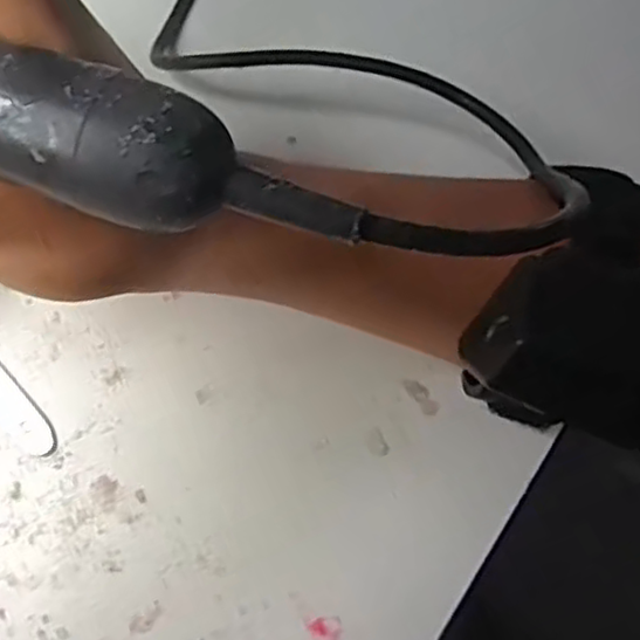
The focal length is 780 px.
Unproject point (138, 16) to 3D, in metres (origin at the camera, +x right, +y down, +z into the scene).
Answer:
(-0.078, -0.130, 0.324)

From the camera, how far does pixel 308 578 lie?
0.268 metres

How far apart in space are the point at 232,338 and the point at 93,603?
0.335ft

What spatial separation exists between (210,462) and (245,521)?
2.3cm

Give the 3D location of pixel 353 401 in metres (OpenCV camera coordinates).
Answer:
(0.011, 0.029, 0.286)

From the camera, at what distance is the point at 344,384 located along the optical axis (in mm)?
286

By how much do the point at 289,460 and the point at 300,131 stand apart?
0.132 metres

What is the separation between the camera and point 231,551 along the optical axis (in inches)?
10.47

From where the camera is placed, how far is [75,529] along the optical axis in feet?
0.852

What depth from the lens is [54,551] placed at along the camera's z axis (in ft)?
0.841

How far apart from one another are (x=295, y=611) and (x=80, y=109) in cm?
18.9

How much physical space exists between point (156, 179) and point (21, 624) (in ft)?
0.595

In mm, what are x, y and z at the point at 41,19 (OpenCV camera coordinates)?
(-59, -64, 158)

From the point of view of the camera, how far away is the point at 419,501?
283mm

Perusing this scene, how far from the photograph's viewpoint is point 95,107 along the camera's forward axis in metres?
0.137

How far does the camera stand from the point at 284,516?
0.895 ft

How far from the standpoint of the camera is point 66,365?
0.905ft
